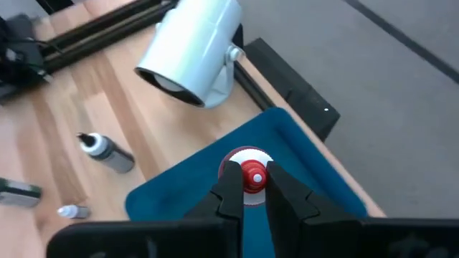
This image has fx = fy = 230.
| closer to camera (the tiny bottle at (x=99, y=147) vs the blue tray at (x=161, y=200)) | The tiny bottle |
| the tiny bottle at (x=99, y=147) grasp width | 3cm |
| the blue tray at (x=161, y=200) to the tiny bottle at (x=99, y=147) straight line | 12cm |
